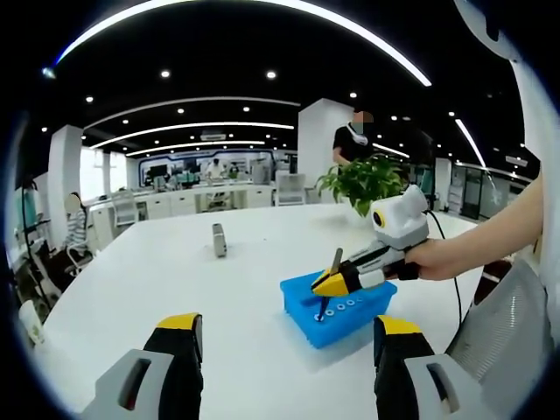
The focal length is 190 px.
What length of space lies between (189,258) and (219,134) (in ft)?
17.730

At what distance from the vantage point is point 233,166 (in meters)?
5.007

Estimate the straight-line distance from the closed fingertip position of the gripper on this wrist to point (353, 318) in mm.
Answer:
148

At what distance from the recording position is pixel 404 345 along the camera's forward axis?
6.8 cm

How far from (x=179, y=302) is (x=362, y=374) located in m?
0.330

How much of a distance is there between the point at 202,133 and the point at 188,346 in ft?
19.643

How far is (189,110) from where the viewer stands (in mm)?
3225

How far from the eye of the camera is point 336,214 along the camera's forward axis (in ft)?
3.310

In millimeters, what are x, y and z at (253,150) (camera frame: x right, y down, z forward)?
(-1096, -2235, 4993)

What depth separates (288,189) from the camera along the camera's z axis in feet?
9.833

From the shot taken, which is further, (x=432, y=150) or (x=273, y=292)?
(x=432, y=150)

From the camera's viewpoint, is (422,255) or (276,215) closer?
(422,255)

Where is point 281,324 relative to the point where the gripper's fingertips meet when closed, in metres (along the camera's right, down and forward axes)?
(-0.019, 0.094, 0.148)

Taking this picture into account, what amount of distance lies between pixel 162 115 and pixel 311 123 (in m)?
3.533

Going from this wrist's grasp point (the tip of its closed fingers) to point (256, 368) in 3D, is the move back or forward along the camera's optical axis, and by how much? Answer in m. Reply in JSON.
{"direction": "forward", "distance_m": 0.064}

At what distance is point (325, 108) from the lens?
2.803m

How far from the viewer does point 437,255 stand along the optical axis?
18.4 cm

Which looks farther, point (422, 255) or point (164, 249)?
point (164, 249)

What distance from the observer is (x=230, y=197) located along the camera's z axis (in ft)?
14.079

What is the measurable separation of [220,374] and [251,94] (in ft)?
13.204

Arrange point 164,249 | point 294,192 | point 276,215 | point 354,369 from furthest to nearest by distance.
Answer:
point 294,192, point 276,215, point 164,249, point 354,369

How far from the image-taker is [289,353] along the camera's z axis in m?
0.208

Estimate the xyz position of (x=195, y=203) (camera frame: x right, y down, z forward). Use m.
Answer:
(-1.380, -0.348, 2.409)

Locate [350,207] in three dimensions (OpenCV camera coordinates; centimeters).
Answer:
(40.6, -13.3, 120.8)

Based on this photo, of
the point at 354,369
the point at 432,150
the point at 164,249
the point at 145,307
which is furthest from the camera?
the point at 432,150

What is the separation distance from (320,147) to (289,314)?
3.231m

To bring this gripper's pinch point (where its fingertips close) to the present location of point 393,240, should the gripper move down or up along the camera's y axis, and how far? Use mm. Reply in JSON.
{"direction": "up", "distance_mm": 42}
